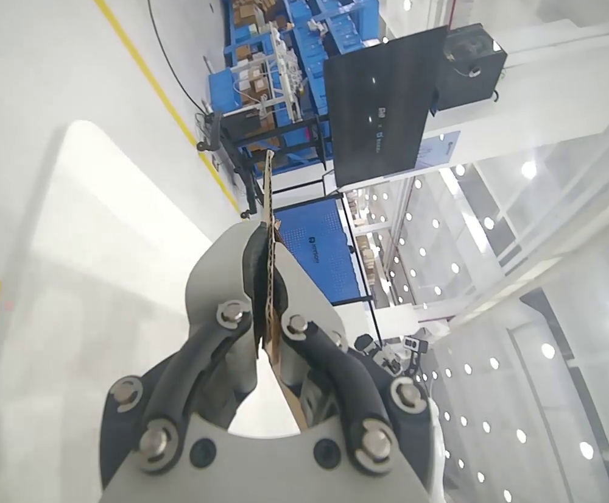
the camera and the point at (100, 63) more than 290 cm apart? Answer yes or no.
no

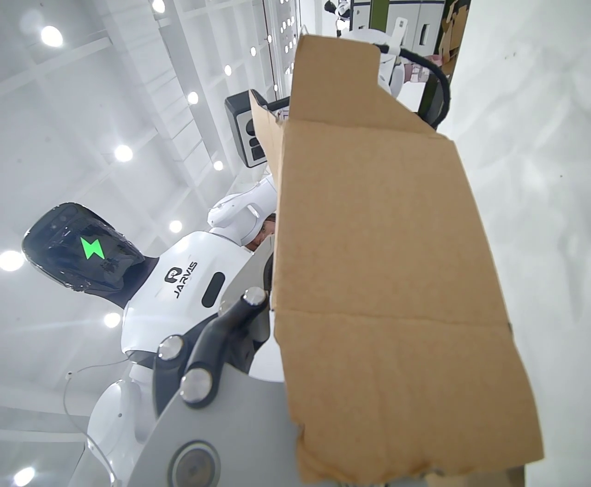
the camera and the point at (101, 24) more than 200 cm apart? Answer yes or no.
yes

